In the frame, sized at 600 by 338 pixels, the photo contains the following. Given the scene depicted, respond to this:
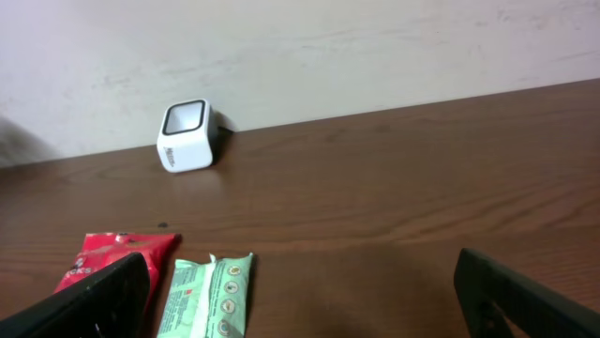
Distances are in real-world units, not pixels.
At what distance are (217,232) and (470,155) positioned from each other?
1.148 feet

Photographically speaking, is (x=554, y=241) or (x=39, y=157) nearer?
(x=554, y=241)

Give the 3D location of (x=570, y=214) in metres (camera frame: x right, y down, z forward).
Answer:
(0.270, 0.046, 0.298)

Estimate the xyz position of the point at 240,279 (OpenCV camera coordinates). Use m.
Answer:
(-0.052, 0.102, 0.278)

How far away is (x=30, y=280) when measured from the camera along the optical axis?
14.19 inches

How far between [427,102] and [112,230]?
22.51 inches

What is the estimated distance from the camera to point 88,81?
59.0 centimetres

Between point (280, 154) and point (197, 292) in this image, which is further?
point (280, 154)

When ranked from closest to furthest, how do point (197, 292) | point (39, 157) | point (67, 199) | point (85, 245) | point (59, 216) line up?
point (197, 292)
point (85, 245)
point (59, 216)
point (67, 199)
point (39, 157)

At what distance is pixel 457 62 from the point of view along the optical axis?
0.540m

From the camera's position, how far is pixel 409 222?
0.329 metres

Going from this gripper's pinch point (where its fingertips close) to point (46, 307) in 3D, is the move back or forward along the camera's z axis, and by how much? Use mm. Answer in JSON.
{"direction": "back", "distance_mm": 30}

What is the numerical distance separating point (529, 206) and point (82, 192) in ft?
2.152

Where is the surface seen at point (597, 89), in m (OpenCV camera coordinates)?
(0.504, -0.131, 0.507)

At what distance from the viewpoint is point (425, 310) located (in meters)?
0.244

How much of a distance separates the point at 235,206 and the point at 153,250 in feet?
0.388

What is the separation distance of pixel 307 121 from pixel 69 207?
441mm

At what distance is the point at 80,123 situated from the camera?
642 millimetres

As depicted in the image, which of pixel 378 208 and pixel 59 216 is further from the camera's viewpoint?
pixel 59 216

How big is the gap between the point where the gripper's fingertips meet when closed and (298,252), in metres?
0.234

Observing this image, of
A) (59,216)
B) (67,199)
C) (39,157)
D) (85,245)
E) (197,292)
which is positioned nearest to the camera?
(197,292)

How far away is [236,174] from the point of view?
487 mm

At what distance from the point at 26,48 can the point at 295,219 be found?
1.999ft

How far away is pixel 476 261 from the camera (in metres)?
0.084

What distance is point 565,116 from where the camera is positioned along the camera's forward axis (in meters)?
0.453

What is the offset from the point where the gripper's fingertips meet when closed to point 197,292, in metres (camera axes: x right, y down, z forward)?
(-0.088, 0.076, 0.174)

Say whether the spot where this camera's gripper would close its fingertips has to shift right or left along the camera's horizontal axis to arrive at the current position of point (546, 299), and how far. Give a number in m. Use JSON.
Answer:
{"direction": "right", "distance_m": 0.052}
